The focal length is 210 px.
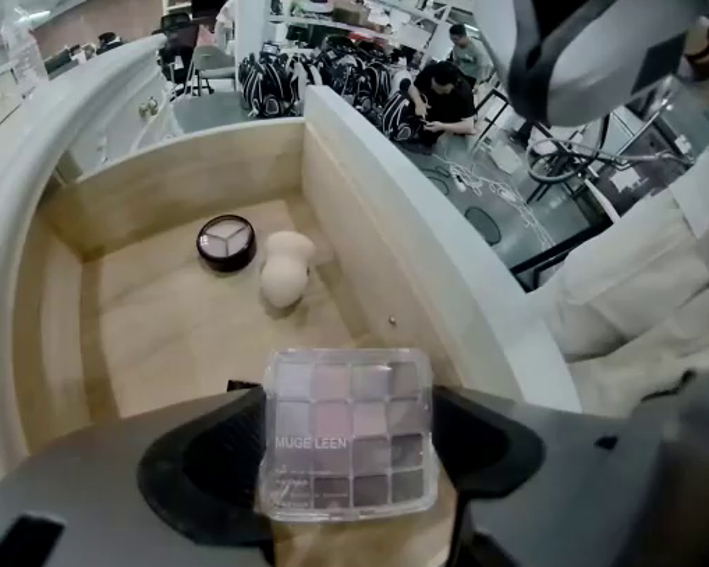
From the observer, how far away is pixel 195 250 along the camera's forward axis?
161 millimetres

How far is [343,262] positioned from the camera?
0.182 metres

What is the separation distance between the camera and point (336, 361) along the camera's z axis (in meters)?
0.104

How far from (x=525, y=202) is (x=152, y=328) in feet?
9.190

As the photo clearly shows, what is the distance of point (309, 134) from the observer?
0.156m

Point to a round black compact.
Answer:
[224, 241]

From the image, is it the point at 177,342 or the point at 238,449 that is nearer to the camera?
the point at 238,449

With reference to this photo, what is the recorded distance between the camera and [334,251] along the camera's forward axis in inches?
7.44

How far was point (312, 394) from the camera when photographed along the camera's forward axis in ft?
0.318

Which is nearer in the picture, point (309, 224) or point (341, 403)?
point (341, 403)

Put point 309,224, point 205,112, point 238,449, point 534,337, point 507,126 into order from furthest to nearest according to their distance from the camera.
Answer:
point 507,126
point 205,112
point 309,224
point 534,337
point 238,449

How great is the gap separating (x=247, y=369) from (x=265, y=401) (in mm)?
56

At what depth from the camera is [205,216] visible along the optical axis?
176 mm

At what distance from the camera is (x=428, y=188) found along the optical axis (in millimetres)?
108

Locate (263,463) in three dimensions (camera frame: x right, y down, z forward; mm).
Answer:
(-43, 88, 78)

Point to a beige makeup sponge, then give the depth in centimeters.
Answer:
(284, 272), 14.4 centimeters

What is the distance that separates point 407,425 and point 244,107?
2218mm

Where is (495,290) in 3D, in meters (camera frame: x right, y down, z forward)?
(0.067, 0.003, 0.090)

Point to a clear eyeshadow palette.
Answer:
(350, 433)

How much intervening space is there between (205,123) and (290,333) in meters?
2.113

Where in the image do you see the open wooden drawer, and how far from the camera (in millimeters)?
[169, 329], 129 millimeters
